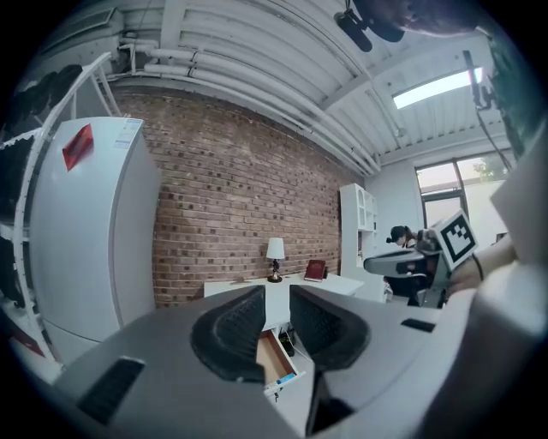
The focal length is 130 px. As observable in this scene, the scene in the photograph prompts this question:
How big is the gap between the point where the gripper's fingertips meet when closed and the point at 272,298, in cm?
75.9

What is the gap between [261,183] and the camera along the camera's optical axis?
120.3 centimetres

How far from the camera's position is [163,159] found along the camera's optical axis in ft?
2.505

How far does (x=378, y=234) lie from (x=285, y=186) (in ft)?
6.923

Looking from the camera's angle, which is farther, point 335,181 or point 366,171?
point 366,171

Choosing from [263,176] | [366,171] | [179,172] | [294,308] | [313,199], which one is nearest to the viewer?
[294,308]

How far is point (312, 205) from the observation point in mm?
1533

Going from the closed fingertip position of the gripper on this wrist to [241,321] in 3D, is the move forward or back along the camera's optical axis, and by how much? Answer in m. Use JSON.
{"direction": "back", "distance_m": 0.039}

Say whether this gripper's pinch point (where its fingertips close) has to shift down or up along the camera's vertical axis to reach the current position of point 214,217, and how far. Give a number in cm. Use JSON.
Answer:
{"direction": "up", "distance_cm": 6.8}

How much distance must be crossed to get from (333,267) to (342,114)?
223.7 centimetres

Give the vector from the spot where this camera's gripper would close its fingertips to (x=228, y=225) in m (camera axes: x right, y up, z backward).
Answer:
(-0.392, 0.005, -0.899)

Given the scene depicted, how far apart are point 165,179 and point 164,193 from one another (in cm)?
10.8

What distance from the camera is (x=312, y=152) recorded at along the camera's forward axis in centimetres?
166.4

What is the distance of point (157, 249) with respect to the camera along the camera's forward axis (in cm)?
71.4

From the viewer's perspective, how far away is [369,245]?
73.11 inches

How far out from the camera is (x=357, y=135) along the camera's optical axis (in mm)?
1791

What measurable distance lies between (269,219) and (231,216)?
35.5cm

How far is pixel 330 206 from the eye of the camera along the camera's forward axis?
1.726 m

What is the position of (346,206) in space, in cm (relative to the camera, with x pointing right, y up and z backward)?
(102.1, 18.6, -170.2)

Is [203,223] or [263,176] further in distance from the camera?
[263,176]

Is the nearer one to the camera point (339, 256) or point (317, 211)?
point (317, 211)

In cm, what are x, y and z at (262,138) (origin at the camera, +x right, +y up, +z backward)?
(-13.9, 87.4, -125.2)

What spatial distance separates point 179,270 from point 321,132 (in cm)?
222.6

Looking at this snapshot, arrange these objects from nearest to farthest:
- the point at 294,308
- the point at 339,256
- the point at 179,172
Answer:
the point at 294,308, the point at 179,172, the point at 339,256

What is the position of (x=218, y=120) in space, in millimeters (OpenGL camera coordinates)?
(-553, 966, -1014)

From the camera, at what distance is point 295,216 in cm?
138.4

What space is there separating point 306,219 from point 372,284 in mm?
1142
